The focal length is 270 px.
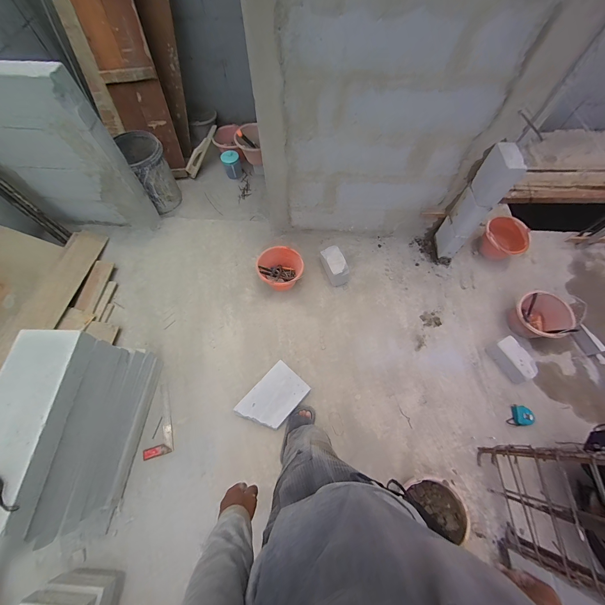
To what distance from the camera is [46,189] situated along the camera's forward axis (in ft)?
4.915

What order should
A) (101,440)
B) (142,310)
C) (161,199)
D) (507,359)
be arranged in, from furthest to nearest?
(161,199) → (142,310) → (507,359) → (101,440)

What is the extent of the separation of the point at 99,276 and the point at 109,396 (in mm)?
868

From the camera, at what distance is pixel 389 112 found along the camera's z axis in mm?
1037

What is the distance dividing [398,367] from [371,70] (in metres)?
1.248

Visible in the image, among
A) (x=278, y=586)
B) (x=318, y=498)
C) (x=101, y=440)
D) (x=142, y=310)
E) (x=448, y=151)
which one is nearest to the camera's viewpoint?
(x=278, y=586)

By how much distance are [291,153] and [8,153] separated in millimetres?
1351

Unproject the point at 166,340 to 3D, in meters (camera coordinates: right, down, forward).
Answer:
(-0.734, 0.204, 1.436)

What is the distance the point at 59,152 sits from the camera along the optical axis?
1.262 metres

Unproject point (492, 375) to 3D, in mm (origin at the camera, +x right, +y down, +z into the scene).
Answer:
(950, 367, 1336)

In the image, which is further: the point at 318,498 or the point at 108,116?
the point at 108,116

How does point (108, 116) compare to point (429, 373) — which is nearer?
point (429, 373)

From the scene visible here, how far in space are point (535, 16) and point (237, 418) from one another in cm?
176.9

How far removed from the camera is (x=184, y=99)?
189.2cm

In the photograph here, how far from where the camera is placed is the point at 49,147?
4.079 ft

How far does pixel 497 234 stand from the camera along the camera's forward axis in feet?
5.163

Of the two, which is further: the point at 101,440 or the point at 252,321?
the point at 252,321

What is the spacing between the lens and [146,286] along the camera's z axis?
160.9 cm

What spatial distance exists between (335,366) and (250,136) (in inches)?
59.51

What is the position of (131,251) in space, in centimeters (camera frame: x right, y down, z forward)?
(-108.6, -32.5, 170.0)

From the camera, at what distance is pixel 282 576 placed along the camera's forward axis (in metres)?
0.300

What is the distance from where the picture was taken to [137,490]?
116.6cm

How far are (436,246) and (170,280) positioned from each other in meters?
1.633
